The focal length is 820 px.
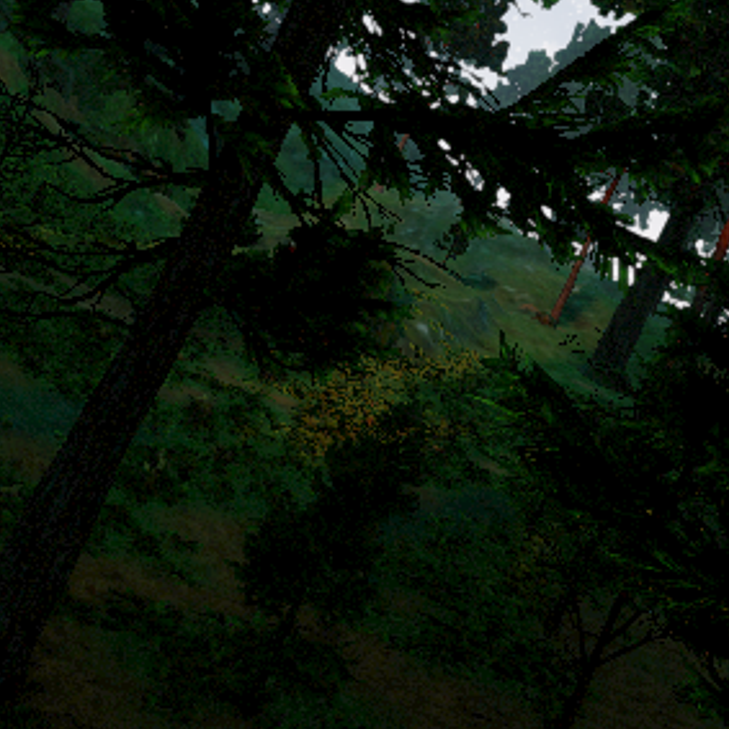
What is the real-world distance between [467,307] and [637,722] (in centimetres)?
3053

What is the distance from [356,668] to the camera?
12.5 meters

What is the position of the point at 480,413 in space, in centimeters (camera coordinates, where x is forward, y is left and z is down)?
(3109, -455, 192)

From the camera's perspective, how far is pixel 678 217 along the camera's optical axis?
40065 mm

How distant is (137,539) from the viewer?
1466 centimetres

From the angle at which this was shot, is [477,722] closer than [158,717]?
No

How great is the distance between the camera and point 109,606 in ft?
38.0

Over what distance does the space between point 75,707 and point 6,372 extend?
10.5 metres

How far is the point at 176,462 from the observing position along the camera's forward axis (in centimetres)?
1843

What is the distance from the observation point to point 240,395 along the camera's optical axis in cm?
2411

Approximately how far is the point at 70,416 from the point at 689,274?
14.0 meters

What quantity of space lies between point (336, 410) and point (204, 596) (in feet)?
42.7

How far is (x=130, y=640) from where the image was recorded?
11.1 m

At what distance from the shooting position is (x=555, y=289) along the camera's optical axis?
205 feet

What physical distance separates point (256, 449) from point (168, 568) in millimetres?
6957

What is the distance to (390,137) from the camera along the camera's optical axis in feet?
27.0

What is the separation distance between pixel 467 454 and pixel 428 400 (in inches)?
190

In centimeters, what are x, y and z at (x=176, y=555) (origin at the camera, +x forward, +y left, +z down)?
(1467, 317, 335)

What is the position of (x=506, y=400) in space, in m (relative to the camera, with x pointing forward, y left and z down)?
(3.28, -0.58, 0.15)
